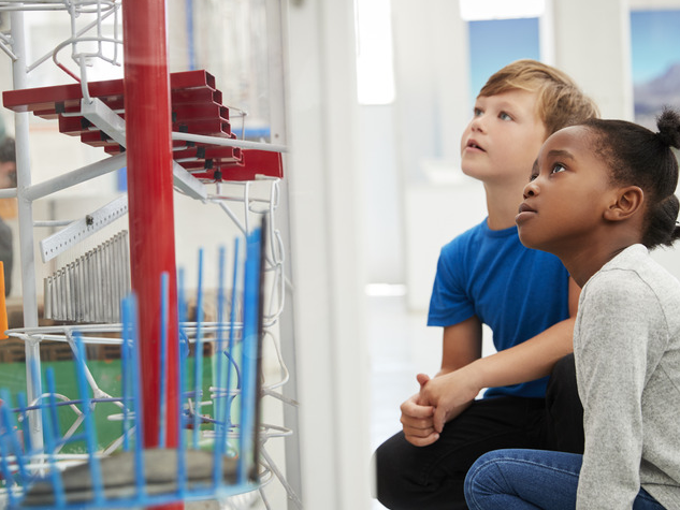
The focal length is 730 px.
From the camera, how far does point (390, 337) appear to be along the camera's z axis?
12.3 feet

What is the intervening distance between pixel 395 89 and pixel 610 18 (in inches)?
57.3

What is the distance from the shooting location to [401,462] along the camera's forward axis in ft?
3.81

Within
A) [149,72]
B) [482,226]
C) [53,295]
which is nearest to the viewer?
[149,72]

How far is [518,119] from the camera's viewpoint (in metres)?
1.17

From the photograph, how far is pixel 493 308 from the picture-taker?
119 cm

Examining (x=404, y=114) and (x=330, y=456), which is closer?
(x=330, y=456)

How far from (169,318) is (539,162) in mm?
577

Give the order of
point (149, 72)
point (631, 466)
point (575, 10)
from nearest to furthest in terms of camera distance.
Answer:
point (149, 72) → point (631, 466) → point (575, 10)

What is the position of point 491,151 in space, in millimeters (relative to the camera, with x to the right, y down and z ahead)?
(236, -161, 1149)

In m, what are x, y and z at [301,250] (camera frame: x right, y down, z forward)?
(-0.03, 0.00, 0.64)

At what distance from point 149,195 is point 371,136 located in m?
5.52

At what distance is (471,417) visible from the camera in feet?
3.82

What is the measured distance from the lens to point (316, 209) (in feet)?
2.06

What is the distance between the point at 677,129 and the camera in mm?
887

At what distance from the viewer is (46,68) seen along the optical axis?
1.11 m

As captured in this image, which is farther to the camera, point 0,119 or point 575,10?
point 575,10

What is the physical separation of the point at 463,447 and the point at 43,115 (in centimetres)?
77

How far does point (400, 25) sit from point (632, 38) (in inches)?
67.5

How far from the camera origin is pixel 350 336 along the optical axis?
621 millimetres

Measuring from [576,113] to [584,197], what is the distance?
1.12ft

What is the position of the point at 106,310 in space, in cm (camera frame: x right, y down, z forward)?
(-28, 7, 87)

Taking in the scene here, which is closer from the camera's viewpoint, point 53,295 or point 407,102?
point 53,295
